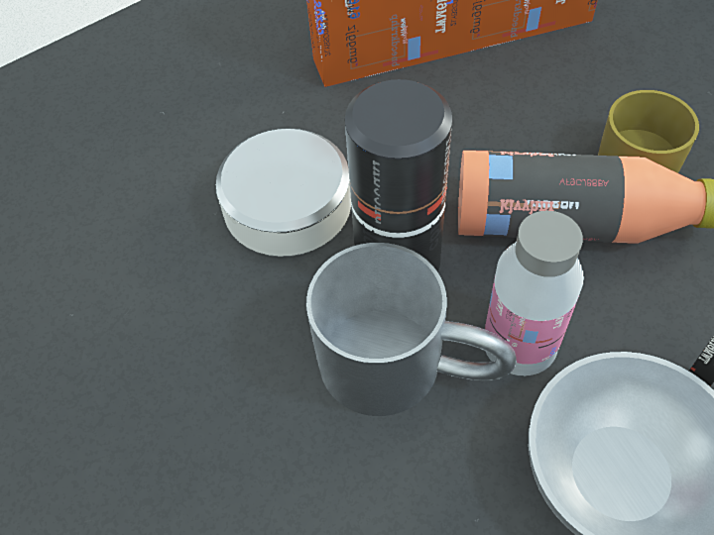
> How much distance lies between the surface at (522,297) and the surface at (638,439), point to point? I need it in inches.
4.3
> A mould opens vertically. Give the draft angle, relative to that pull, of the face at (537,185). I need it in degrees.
64
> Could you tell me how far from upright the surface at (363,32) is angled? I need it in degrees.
0
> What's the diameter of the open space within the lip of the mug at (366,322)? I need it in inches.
2.7
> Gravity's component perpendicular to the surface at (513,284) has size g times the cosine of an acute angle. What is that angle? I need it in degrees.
68
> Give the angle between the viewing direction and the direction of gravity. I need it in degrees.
34
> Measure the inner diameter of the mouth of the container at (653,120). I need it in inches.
2.0
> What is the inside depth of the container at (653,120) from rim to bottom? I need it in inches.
1.3
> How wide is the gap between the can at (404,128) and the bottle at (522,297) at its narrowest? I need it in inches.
1.7
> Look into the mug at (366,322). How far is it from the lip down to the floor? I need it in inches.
2.6
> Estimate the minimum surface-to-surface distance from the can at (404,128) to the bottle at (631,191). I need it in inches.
0.5
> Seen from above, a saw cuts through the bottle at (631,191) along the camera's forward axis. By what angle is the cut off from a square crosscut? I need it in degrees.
5
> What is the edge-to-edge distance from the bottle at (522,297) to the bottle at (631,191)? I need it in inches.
1.6
